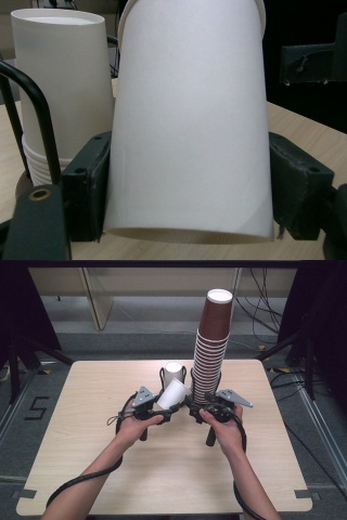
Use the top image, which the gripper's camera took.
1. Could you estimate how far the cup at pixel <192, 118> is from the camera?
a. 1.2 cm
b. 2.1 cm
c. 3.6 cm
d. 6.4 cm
d
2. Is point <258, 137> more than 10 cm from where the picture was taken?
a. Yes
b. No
b
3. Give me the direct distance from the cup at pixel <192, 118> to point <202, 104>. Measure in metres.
0.005 m
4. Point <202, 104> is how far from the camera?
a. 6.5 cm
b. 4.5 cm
a
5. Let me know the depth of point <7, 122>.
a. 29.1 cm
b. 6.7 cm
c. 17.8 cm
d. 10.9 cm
a
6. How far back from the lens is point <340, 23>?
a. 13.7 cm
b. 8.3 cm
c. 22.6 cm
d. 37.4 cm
b
